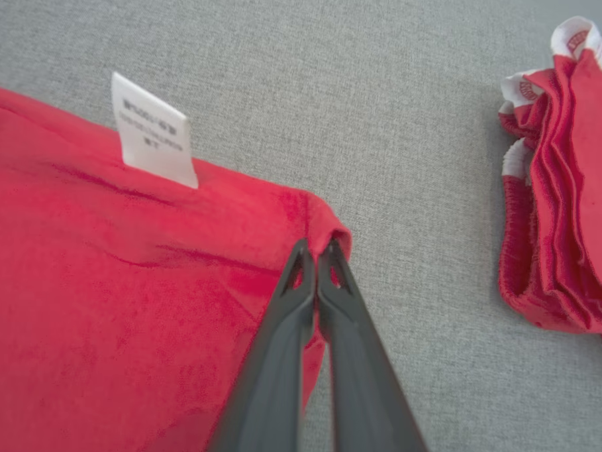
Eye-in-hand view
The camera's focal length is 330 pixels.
### Can you tell if the red hem located at column 46, row 281 is more than 6 centimetres away from the camera? Answer in JSON.
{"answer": true}

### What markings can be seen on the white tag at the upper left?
It has a few lines of small dark print.

### How far is pixel column 569, row 173 located from the red hem located at column 46, row 281? [centimeters] Roughly is fine. Answer in JSON.
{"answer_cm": 22}

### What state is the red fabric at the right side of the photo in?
Folded in layers

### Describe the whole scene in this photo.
A gripper with dark fingers is at the corner of a piece of red fabric lying on a grey surface. A white tag sticks out from the fabric's upper edge. More red fabric, folded up and with white patches at its top, sits at the right.

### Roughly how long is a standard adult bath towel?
A standard bath towel is roughly 140 cm long.

